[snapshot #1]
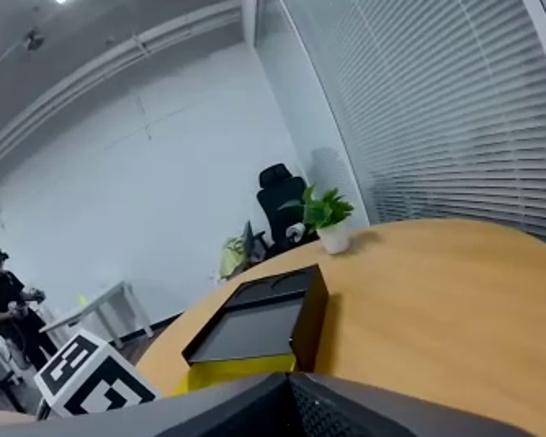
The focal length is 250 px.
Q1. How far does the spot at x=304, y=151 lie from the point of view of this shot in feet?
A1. 7.1 feet

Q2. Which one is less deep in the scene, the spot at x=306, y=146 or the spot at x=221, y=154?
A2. the spot at x=306, y=146

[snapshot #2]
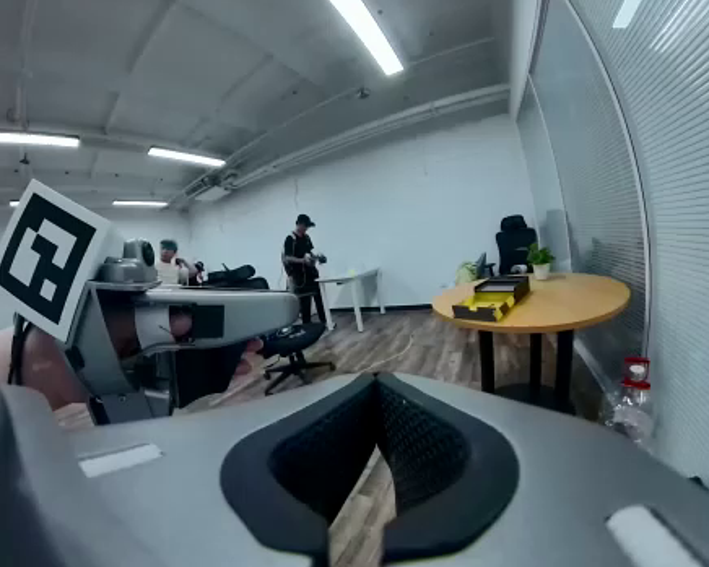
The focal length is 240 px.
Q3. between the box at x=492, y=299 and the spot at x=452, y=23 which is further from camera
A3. the spot at x=452, y=23

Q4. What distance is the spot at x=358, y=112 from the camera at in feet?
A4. 11.3 feet

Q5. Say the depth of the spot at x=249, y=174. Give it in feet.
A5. 13.8 feet

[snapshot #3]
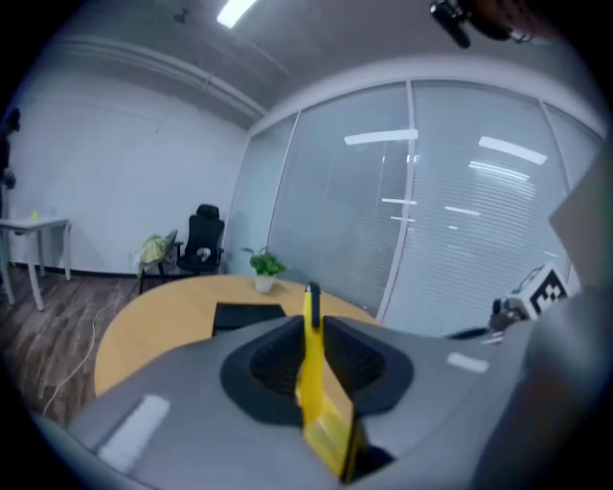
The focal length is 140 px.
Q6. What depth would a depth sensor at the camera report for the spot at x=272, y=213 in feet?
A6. 4.4 feet

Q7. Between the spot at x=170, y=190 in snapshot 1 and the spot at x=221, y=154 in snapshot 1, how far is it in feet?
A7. 2.2 feet

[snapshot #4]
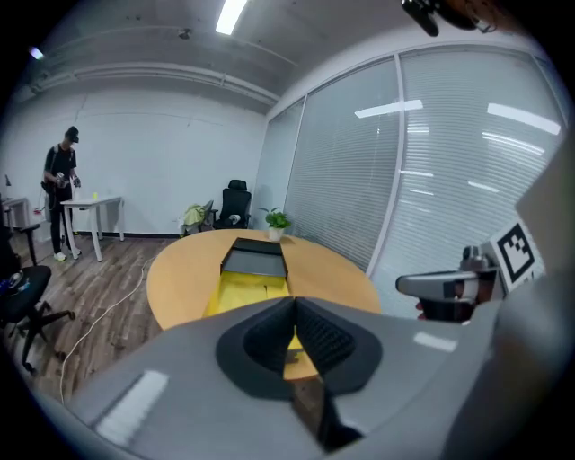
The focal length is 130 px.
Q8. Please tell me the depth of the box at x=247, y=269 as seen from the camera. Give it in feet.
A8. 1.3 feet

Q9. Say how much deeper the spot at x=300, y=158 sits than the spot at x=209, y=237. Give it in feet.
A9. 2.1 feet

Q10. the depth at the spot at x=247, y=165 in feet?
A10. 7.8 feet

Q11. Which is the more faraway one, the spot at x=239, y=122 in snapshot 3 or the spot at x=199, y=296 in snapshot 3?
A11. the spot at x=239, y=122 in snapshot 3

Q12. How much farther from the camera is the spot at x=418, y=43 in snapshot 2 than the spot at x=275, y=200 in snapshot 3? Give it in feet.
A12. 2.8 feet

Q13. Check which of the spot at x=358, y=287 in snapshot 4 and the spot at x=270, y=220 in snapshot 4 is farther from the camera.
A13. the spot at x=270, y=220 in snapshot 4

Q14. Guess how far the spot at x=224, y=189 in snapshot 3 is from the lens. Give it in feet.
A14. 6.7 feet

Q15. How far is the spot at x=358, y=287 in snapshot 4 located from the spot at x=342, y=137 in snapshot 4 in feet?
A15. 3.5 feet

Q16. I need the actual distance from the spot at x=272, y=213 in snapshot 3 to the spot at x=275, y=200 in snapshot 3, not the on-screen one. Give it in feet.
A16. 0.4 feet

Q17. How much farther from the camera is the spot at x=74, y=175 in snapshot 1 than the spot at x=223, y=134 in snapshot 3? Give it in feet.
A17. 2.4 feet

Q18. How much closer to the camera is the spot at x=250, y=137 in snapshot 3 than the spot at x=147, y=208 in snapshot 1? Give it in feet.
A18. 2.2 feet

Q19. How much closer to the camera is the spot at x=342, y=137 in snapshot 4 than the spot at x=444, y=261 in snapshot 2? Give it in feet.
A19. 8.1 feet

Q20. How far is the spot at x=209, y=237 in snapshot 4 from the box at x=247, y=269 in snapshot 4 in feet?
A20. 1.5 feet

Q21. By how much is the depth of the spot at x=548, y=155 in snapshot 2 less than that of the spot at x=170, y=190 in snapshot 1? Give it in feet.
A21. 3.5 feet

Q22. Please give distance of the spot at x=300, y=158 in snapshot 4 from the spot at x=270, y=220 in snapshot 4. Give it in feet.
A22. 2.8 feet

